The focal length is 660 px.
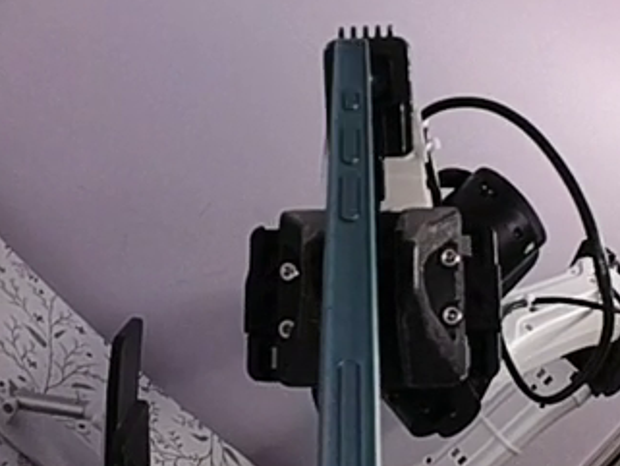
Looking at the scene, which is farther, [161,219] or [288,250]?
[161,219]

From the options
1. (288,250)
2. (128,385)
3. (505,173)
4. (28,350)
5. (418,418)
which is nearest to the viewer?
(288,250)

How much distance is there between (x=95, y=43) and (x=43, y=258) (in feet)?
0.91

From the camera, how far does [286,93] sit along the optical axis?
75.8cm

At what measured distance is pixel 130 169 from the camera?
2.553ft

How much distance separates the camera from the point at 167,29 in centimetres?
75.9

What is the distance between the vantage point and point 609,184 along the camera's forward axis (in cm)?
74.7

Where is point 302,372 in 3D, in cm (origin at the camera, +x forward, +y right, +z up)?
(24.1, -0.3, -5.1)

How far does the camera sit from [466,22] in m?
0.74

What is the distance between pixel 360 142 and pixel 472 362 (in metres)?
0.16

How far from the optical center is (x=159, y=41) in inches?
29.94

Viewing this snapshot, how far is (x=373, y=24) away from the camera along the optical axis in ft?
2.44

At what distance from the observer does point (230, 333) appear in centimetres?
79.2

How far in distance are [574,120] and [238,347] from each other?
19.30 inches

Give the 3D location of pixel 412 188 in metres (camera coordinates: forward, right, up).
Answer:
(0.269, 0.042, 0.018)

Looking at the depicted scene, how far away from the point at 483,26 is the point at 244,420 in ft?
1.85

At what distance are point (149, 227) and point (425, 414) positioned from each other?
50.8cm

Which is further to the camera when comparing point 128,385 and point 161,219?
point 161,219

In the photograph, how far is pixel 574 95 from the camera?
2.421 ft

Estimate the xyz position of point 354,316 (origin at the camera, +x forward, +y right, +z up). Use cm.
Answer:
(9.4, 0.6, -1.2)

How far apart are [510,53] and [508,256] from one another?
48.5 cm

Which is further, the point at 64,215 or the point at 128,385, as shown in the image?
the point at 64,215

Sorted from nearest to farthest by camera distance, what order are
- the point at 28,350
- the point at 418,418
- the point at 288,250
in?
the point at 288,250 → the point at 418,418 → the point at 28,350
